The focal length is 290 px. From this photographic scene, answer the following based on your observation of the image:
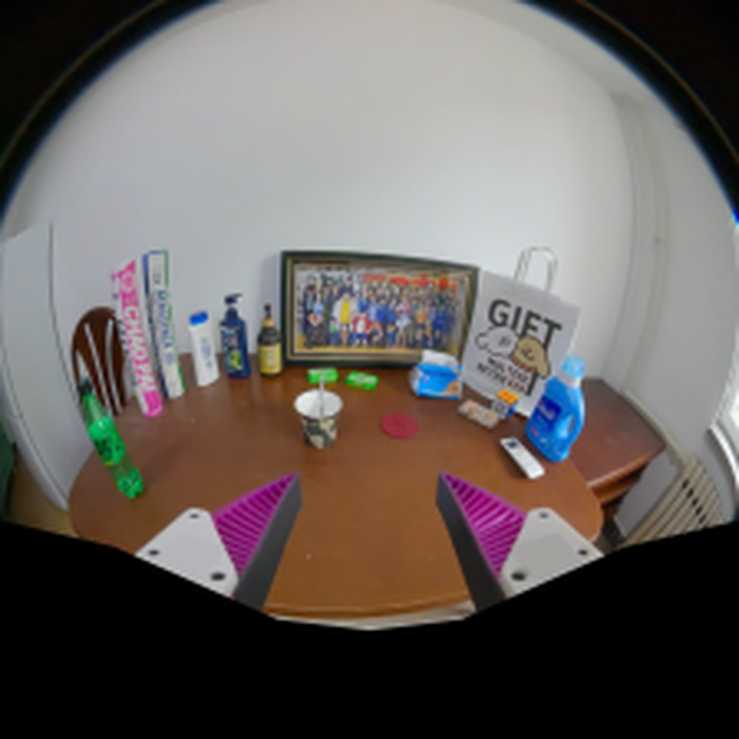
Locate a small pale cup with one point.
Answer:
[318,417]

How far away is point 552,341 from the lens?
0.630 m

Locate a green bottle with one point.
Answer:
[110, 440]

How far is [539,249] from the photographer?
0.602 meters

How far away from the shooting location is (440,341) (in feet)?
3.078

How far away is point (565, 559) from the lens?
0.058 meters

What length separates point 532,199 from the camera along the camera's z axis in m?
0.791

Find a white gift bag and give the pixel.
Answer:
(522, 338)

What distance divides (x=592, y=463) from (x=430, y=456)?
0.571 meters

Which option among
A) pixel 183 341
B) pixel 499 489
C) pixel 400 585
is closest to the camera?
pixel 400 585

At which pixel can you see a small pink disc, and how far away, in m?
(397, 423), 0.682 m

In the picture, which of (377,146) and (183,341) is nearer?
(377,146)

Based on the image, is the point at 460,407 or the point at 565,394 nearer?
the point at 565,394

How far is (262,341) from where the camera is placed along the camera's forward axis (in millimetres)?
765

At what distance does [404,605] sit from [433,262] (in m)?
0.855

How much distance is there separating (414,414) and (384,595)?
46.9 centimetres

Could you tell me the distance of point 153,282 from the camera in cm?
51.5

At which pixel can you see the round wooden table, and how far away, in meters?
(348, 496), 0.483 meters

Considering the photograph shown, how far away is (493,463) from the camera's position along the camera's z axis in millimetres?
578

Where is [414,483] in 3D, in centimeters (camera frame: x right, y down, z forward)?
(8.5, 22.1, 52.2)

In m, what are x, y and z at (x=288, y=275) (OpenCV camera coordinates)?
(-0.236, -0.271, 0.788)

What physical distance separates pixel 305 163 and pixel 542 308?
78.2 centimetres
